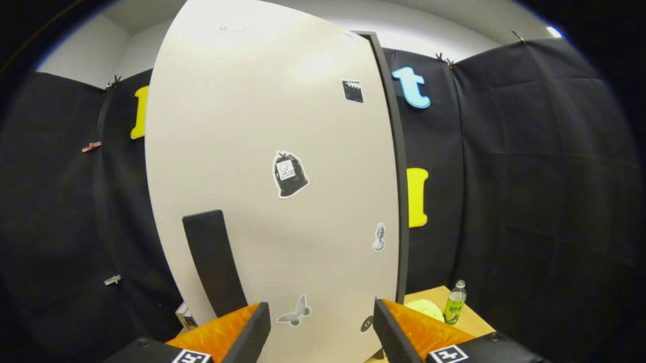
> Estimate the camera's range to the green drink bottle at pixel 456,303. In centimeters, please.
47.6
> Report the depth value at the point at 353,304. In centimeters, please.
29.2
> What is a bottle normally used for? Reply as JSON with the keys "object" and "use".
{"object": "bottle", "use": "holding and pouring liquids"}
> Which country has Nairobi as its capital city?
Kenya
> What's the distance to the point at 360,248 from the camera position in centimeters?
29.9
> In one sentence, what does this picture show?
A gripper with orange-and-black fingers faces a tall beige panel decorated with small stickers, with black curtains hanging around it.
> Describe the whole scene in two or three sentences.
A tall beige panel with a black strip and several grey and black stickers stands in the middle of the view. Black curtains hang on both sides, with yellow and blue letter-like shapes on them. At the bottom, the gripper's fingers reach in, and a bottle stands on a yellowish surface to the right.
